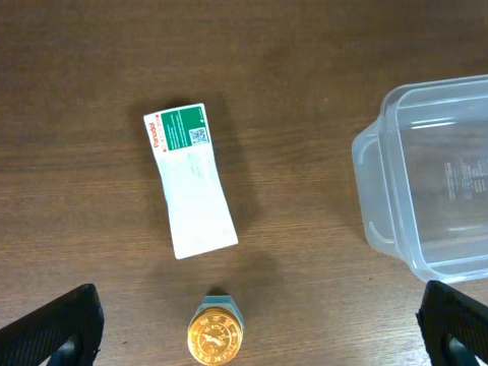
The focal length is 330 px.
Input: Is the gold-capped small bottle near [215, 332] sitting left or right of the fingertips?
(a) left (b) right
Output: (a)
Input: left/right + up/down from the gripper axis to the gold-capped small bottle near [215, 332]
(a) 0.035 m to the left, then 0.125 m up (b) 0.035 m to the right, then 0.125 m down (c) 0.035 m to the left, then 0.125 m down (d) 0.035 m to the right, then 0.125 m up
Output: (c)
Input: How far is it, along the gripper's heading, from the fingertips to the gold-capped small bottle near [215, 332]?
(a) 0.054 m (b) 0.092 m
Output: (b)
